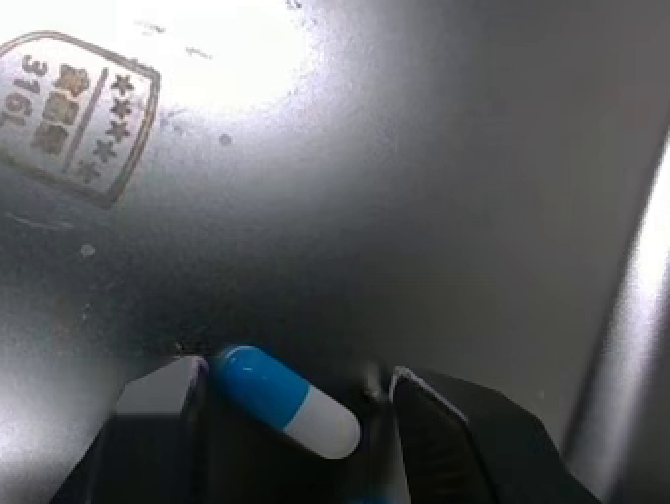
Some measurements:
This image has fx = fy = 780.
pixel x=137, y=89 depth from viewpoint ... 104 mm
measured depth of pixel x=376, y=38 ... 113 mm
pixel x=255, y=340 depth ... 104 mm
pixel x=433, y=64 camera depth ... 115 mm
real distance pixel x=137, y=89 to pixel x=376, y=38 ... 34 mm
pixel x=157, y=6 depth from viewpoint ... 105 mm
